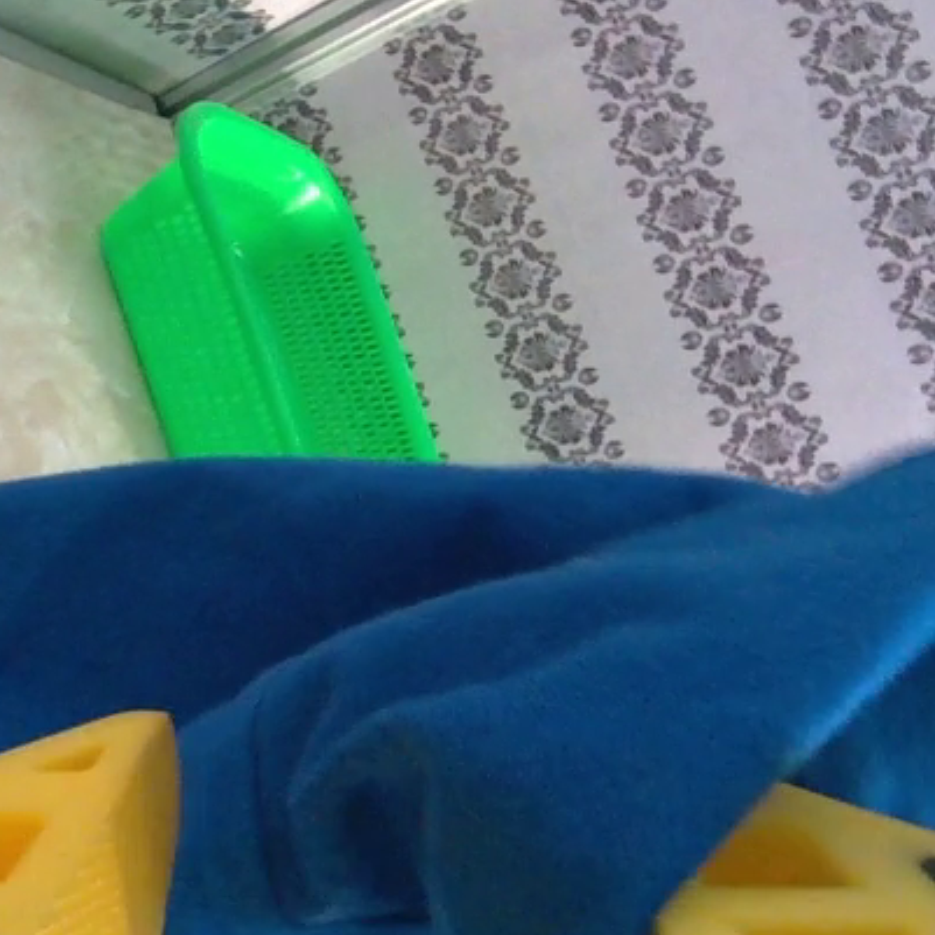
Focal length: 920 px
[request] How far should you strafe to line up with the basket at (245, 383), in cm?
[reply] Best guess: 6.0 cm to the left.
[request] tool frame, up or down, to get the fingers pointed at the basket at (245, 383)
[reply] Move the gripper down.
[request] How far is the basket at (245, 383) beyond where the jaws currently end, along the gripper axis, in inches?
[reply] Around 16.1 in to go.
